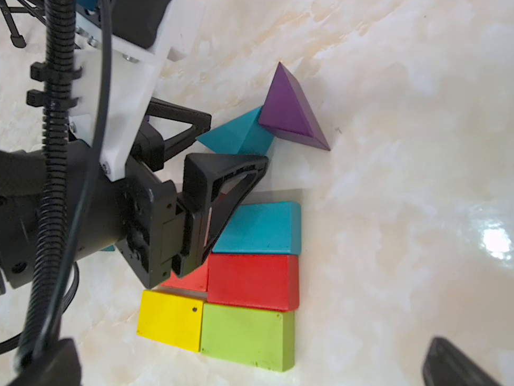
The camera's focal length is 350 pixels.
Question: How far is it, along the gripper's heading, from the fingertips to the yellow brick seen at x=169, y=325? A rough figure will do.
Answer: 11 cm

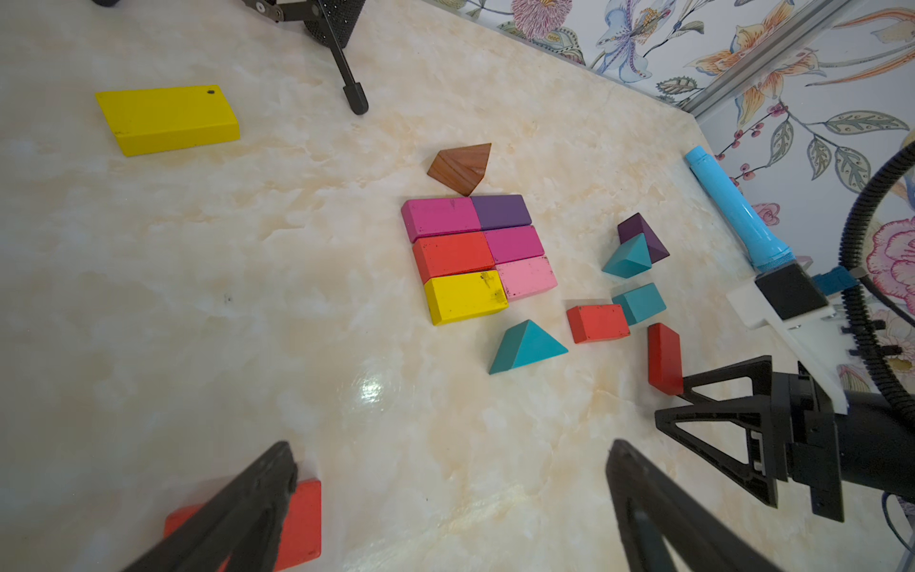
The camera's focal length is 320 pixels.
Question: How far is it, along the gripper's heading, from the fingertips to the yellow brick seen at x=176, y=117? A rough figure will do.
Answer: 15 cm

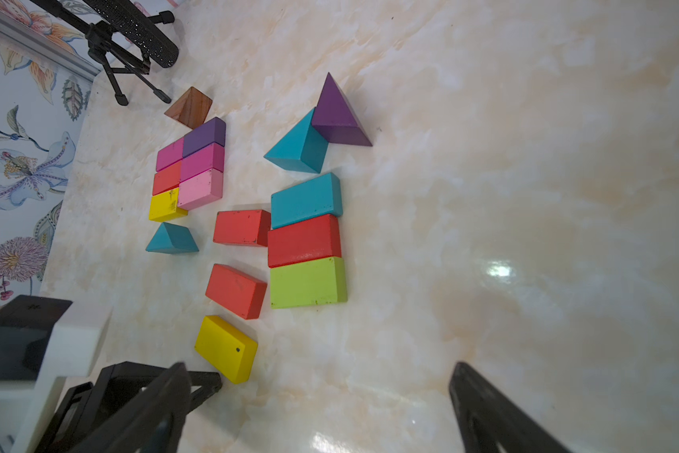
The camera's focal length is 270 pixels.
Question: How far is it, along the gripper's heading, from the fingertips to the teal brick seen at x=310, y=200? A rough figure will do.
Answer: 13 cm

